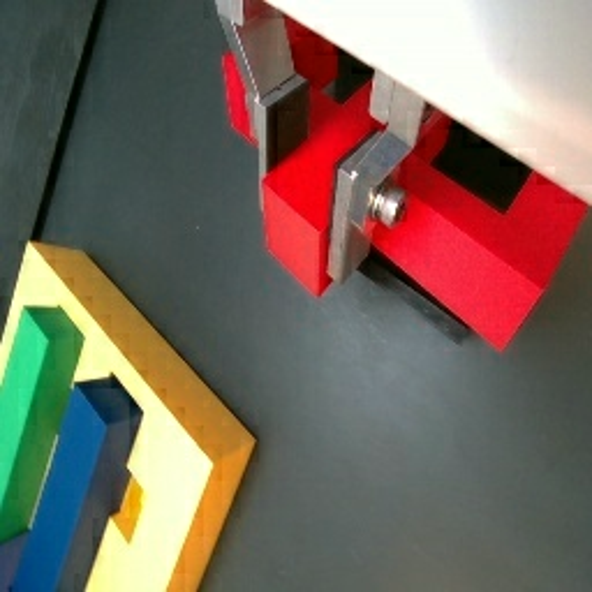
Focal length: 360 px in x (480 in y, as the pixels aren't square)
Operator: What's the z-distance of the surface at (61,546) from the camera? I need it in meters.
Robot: The camera is 0.23 m from the surface at (61,546).
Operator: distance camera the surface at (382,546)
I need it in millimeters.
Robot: It's roughly 224 mm from the lens.
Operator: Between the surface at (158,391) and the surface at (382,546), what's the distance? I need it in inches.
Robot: The distance is about 6 in.
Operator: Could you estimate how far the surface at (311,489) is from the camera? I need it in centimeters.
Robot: 25 cm or so.
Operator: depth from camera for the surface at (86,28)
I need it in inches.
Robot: It's 14 in away.
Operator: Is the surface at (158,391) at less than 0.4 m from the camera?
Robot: yep
